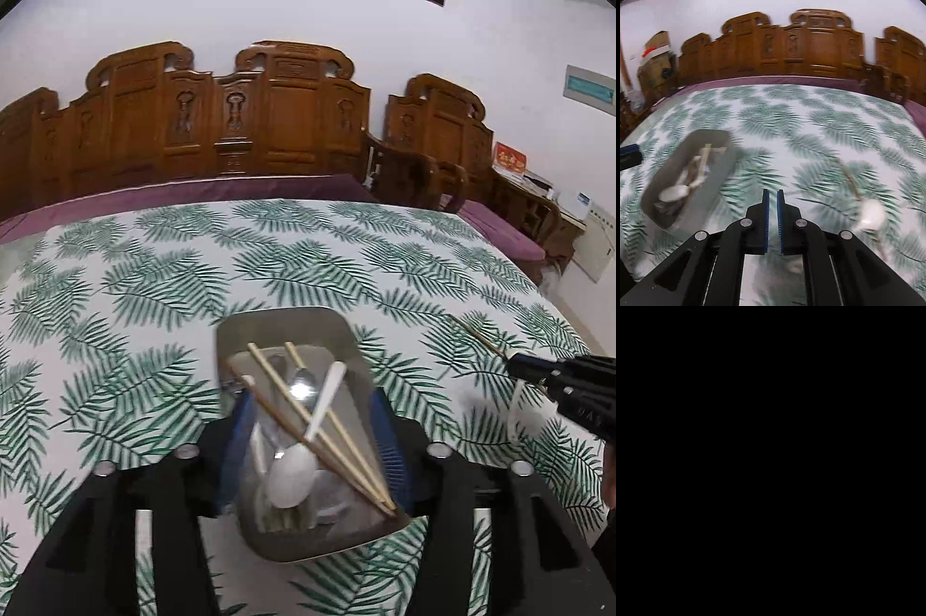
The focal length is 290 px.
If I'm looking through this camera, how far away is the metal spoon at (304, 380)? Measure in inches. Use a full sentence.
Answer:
The metal spoon at (304, 380) lies at roughly 10.3 inches from the camera.
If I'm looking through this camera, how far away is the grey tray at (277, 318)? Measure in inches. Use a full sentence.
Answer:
The grey tray at (277, 318) lies at roughly 11.0 inches from the camera.
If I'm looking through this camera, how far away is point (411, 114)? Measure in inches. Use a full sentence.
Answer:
Point (411, 114) lies at roughly 45.0 inches from the camera.
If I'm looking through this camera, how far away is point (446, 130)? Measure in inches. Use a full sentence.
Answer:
Point (446, 130) lies at roughly 47.0 inches from the camera.
